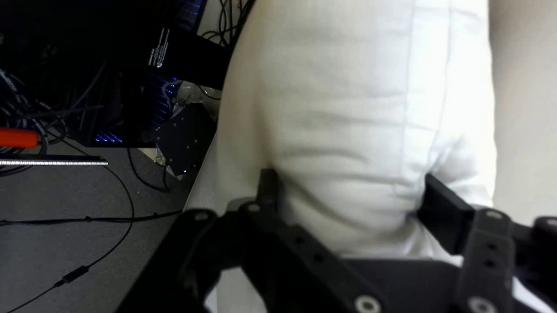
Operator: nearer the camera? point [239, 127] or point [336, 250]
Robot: Going with point [336, 250].
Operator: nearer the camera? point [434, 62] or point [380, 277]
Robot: Going with point [380, 277].
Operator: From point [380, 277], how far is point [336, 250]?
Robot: Estimated: 5.1 cm.
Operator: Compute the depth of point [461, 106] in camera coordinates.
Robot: Looks like 14.0 cm.
